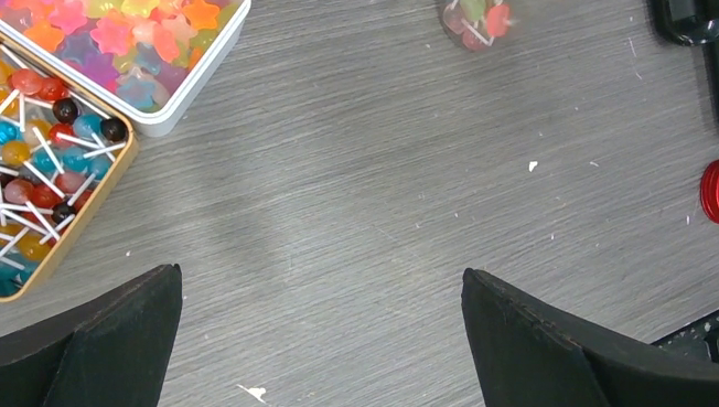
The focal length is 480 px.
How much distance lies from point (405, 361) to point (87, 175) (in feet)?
0.837

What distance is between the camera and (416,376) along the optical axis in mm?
365

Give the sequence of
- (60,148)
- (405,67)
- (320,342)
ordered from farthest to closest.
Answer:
(405,67)
(320,342)
(60,148)

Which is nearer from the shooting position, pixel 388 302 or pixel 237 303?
pixel 237 303

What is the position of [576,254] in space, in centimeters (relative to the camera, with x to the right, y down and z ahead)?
(18.6, 4.4, 42.1)

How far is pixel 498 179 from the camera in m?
0.393

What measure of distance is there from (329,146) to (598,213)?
0.829ft

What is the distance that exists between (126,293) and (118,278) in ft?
0.677

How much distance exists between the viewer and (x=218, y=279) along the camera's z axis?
313 millimetres

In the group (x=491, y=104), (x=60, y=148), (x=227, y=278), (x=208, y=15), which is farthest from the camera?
(x=491, y=104)

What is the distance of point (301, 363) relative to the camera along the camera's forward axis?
333 mm

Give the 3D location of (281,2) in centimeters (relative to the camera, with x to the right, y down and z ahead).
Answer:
(-5.4, -13.9, 33.0)

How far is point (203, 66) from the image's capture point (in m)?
0.259

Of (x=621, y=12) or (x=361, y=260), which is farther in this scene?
(x=621, y=12)

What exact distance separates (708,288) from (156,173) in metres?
0.514

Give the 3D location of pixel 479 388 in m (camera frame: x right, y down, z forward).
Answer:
(0.096, 0.149, 0.385)

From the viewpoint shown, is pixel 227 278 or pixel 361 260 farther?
pixel 361 260

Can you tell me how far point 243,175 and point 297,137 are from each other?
4.7 centimetres

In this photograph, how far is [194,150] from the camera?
30.8 centimetres

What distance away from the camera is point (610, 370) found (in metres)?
0.074

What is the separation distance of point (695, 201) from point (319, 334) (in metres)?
0.387

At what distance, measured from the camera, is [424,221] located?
0.368 m

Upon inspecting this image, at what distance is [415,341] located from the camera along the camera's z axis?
36.5 centimetres
